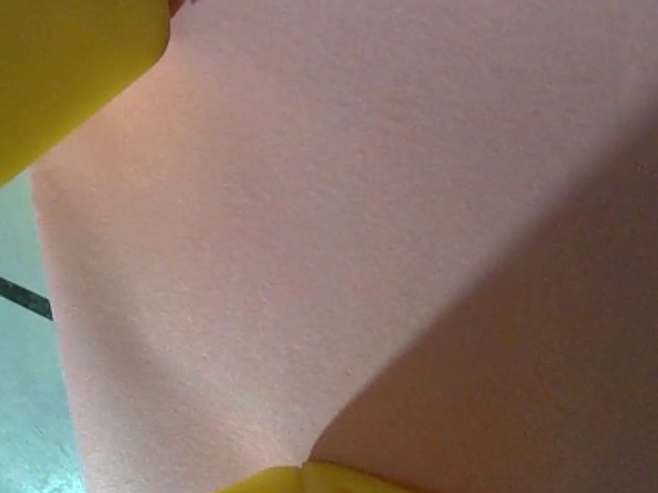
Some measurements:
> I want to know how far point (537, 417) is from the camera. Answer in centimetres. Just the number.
7.2
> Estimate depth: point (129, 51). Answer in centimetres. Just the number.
7.1
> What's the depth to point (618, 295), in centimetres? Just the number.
6.3
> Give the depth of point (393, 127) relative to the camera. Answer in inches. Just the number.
2.7
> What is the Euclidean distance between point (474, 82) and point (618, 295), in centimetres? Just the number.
2.3
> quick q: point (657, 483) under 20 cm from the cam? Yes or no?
yes
